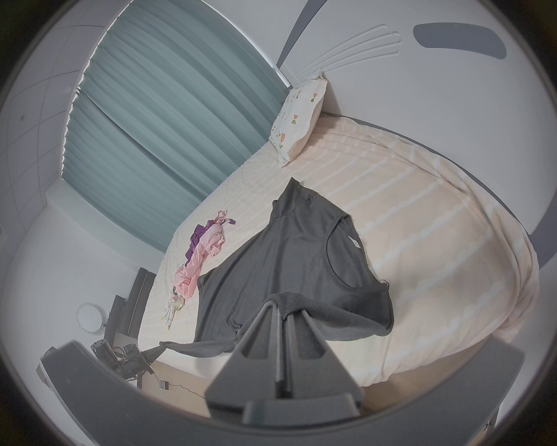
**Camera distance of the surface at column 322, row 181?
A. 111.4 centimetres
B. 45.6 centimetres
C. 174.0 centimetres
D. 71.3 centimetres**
B. 45.6 centimetres

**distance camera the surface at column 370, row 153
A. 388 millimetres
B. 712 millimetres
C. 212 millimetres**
A. 388 millimetres

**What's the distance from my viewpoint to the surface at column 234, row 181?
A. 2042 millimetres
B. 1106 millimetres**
B. 1106 millimetres

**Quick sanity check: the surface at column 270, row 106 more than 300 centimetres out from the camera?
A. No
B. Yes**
A. No

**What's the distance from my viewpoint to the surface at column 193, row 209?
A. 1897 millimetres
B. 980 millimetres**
A. 1897 millimetres

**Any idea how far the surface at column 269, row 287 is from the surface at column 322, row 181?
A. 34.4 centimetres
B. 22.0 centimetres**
A. 34.4 centimetres

